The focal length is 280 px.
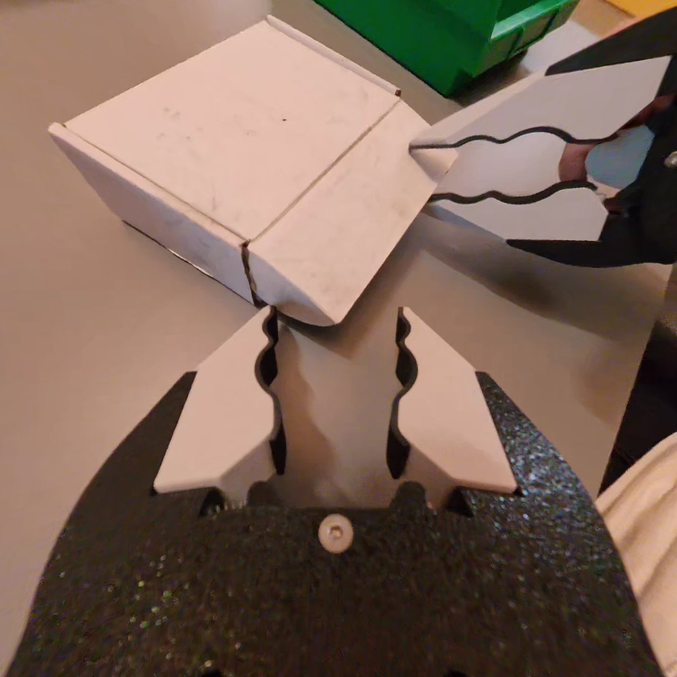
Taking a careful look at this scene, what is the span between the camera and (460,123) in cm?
14.4

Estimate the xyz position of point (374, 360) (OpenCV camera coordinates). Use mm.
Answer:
(22, 13, 169)

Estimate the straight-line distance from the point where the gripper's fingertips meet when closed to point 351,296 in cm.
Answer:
2.2

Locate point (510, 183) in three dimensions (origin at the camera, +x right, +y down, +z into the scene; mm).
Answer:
(150, -135, 247)

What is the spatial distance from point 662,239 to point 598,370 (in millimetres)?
94

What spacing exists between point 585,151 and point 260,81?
0.185 metres

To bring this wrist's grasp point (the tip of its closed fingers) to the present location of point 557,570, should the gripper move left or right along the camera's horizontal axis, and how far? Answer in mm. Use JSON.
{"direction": "right", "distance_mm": 38}

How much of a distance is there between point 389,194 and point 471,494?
0.480ft

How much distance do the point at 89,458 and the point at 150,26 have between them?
34.9 cm

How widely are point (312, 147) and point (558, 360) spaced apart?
0.201 meters

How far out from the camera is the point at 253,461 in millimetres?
67

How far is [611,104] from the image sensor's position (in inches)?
4.67

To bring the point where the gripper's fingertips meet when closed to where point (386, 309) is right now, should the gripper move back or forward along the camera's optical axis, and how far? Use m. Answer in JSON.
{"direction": "forward", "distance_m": 0.030}

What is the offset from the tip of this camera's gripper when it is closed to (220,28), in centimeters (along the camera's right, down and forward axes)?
(-10.9, -27.1, 10.9)

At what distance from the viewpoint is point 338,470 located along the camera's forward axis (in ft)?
0.472

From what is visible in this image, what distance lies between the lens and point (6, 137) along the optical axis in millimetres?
184

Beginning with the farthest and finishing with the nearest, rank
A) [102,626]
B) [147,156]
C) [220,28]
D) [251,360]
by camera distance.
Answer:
[220,28] → [147,156] → [251,360] → [102,626]

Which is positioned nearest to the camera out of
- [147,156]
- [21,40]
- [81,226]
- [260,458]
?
[260,458]

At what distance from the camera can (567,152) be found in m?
0.168

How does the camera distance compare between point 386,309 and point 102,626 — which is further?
point 386,309

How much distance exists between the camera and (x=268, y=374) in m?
0.105

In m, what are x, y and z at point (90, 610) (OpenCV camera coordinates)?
(-0.039, 0.042, 0.044)

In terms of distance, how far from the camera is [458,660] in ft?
0.123

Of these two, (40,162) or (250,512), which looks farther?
(40,162)

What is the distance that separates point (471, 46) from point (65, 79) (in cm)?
31.7

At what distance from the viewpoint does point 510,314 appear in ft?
0.645

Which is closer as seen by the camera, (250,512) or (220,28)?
(250,512)
